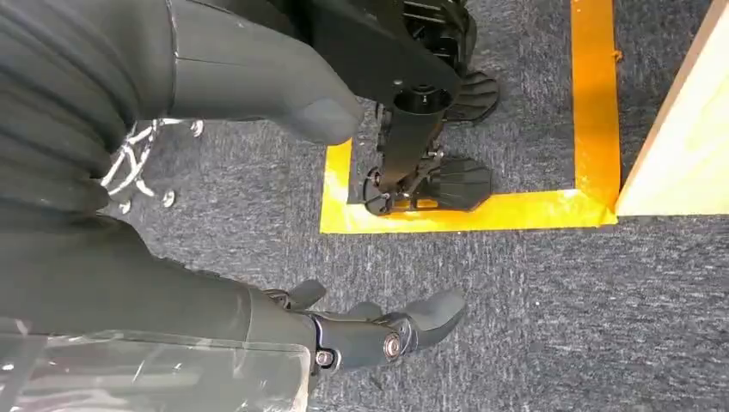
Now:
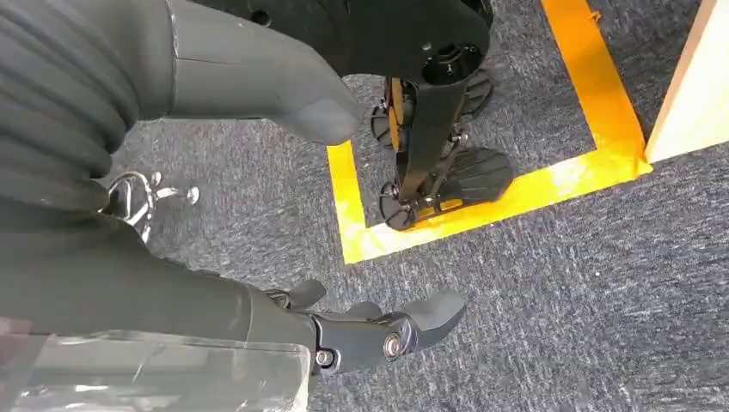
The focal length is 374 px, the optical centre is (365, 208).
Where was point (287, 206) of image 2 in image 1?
[280, 163]
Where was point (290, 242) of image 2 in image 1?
[276, 198]
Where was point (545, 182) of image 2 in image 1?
[518, 206]
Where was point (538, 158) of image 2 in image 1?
[519, 182]
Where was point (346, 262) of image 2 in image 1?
[321, 230]
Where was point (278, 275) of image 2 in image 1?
[257, 226]
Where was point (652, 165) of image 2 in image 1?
[618, 217]
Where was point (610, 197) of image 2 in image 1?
[571, 237]
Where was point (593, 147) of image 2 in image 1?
[572, 185]
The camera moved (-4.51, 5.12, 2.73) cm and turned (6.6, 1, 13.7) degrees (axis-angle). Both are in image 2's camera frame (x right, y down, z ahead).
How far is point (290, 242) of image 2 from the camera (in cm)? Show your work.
In image 1: (276, 198)
Lens distortion: small
Corrected for the turn = (276, 198) rotated by (-6.6, -1, -13.7) degrees = (274, 263)
Shift in y = 263 - 242 = 21 px
Pixels from centre = 263 - 208 = 55 px
Depth = (focal length · move down - pixels from centre · move ahead) / shift = (374 · 5.12 - 55 · 2.73) / 21 = (1914.88 - 150.15) / 21 = 1764.73 / 21 = 84.0 cm
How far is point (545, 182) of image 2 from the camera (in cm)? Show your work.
In image 1: (518, 206)
Lens distortion: small
Corrected for the turn = (518, 206) rotated by (-6.6, -1, -13.7) degrees = (511, 213)
Shift in x = 511 - 545 = -34 px
Pixels from centre = 511 - 365 = 146 px
Depth = (focal length · move right - pixels from centre · move ahead) / shift = (374 · (-4.51) - 146 · 2.73) / (-34) = (-1686.74 - 398.58) / (-34) = -2085.32 / (-34) = 61.3 cm
